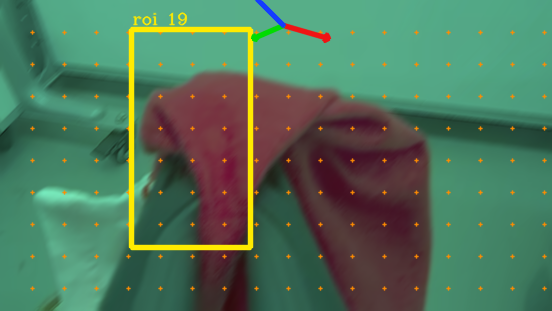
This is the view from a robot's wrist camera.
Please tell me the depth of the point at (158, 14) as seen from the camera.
Roughly 72.3 cm
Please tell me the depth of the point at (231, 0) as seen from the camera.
Roughly 68.2 cm
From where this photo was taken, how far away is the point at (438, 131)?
Roughly 80.6 cm
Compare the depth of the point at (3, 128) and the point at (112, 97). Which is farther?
The point at (112, 97)
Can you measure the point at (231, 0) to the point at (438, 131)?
Roughly 38.8 cm
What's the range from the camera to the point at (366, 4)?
Roughly 64.8 cm
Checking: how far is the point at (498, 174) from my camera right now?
Roughly 74.0 cm
